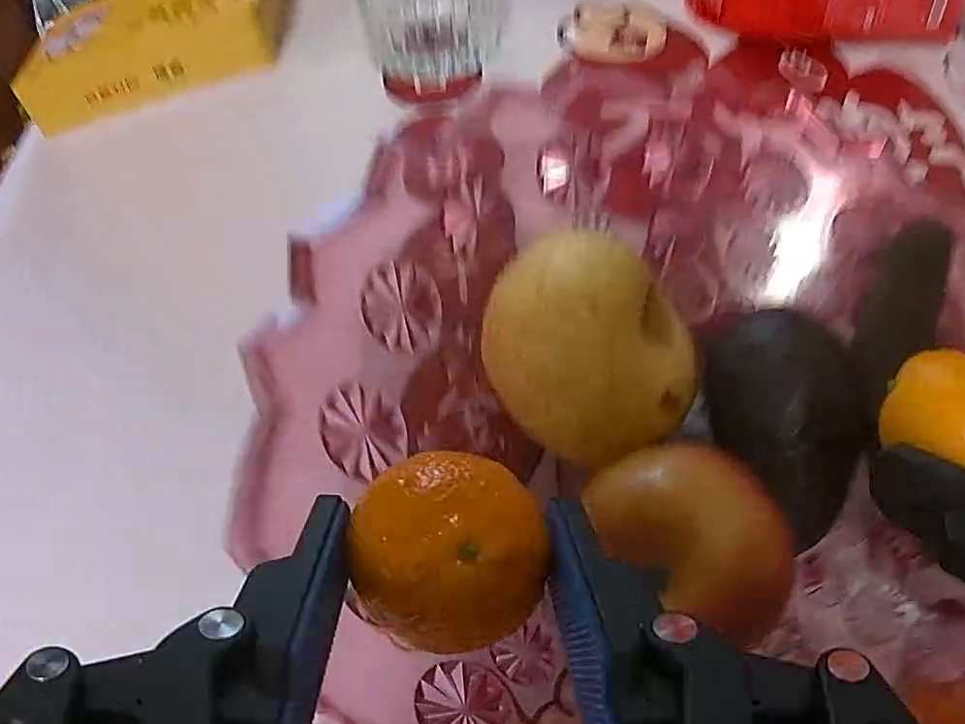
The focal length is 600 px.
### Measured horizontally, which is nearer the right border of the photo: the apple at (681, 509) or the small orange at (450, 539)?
The apple

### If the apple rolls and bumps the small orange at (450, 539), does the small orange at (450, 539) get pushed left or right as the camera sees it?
Left

